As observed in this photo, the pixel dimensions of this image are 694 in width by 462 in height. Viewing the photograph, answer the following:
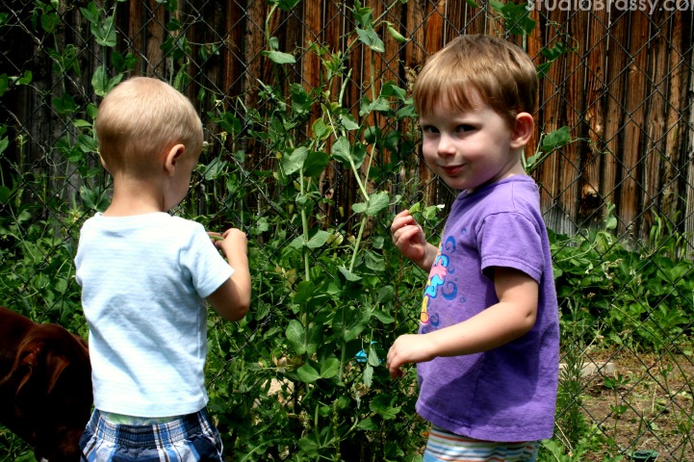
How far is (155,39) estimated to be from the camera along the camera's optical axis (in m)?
5.13

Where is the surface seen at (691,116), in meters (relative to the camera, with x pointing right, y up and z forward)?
(2.45, 0.81, 5.70)

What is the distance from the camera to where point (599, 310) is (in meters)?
5.18

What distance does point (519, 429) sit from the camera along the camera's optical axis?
204cm

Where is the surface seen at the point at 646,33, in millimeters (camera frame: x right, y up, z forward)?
(2100, 1388, 5624)

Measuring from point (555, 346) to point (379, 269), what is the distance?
0.75 m

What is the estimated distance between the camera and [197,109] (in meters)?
5.06

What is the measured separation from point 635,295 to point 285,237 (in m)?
2.94

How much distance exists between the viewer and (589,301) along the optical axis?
191 inches

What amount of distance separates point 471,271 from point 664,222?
13.8 feet

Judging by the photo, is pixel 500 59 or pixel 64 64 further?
pixel 64 64

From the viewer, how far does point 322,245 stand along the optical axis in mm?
2823

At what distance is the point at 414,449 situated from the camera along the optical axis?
2.96m

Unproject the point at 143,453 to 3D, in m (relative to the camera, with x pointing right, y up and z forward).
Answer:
(-0.52, -0.57, 2.05)

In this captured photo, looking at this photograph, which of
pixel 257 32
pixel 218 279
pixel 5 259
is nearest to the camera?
pixel 218 279

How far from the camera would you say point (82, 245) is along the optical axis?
2.11m

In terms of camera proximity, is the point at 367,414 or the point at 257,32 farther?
the point at 257,32

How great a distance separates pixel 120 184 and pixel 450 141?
86cm

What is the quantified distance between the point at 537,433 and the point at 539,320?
286 millimetres

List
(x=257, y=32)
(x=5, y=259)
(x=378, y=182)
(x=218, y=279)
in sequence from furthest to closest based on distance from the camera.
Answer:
(x=257, y=32), (x=5, y=259), (x=378, y=182), (x=218, y=279)

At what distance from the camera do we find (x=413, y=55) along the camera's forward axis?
5.26 meters

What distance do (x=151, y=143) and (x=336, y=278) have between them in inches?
35.9

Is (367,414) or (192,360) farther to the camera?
(367,414)
